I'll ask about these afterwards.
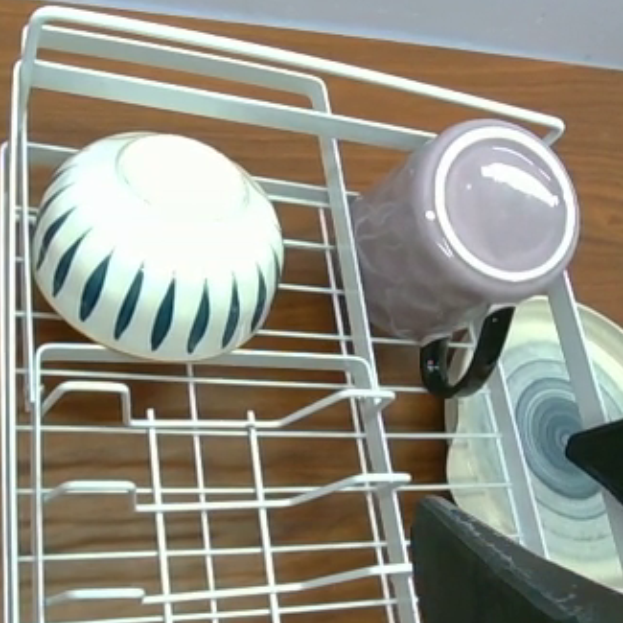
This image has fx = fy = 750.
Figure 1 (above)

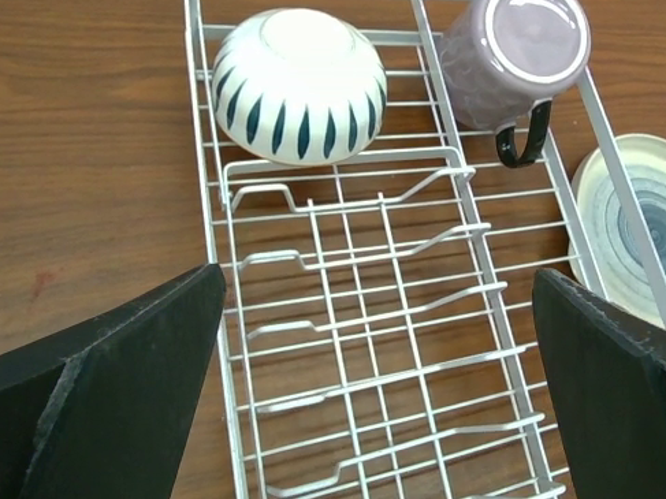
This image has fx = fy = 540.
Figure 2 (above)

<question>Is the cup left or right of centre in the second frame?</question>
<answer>Right.</answer>
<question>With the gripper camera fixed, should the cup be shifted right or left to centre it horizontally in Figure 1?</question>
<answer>Left.</answer>
